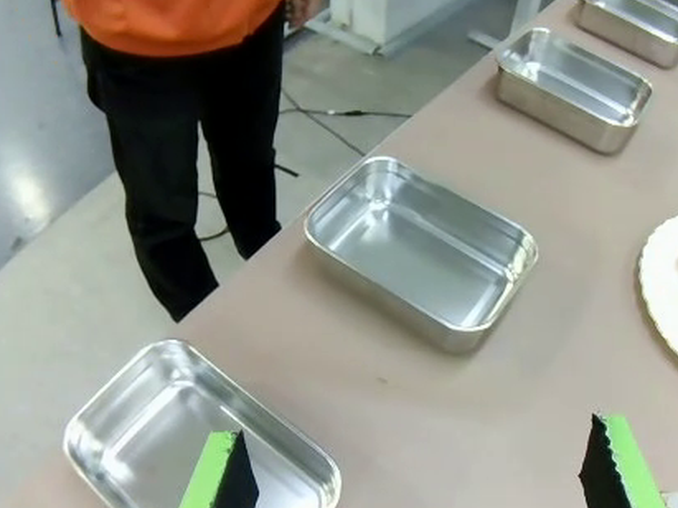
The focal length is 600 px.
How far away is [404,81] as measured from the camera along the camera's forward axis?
7.169ft

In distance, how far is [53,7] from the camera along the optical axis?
244.4cm

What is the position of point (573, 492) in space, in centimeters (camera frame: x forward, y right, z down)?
(41.9, 18.3, 18.7)

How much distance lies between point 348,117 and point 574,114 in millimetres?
1470

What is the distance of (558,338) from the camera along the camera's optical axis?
1.657 feet

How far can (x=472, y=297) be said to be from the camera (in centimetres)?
52.7

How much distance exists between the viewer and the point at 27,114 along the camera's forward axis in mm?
2124

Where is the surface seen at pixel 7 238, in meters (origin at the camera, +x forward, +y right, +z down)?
(1.761, -1.089, -0.061)

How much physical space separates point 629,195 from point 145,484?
1.860 feet

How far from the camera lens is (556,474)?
429 millimetres

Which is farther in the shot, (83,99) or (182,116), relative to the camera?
(83,99)

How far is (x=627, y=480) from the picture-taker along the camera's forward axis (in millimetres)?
105

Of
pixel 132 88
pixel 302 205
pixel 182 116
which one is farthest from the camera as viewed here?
pixel 302 205

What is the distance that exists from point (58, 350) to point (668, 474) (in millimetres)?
1531

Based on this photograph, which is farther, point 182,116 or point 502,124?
point 182,116

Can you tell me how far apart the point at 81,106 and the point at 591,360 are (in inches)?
84.88

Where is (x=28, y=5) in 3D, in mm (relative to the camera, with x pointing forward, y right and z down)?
(2663, -1632, -1305)

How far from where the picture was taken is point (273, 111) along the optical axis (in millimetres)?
1114

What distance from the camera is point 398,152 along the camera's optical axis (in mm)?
644

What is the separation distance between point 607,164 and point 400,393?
380 mm

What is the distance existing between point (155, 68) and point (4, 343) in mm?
1139

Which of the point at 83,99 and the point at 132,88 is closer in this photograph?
the point at 132,88

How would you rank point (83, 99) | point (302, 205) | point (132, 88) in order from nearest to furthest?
1. point (132, 88)
2. point (302, 205)
3. point (83, 99)
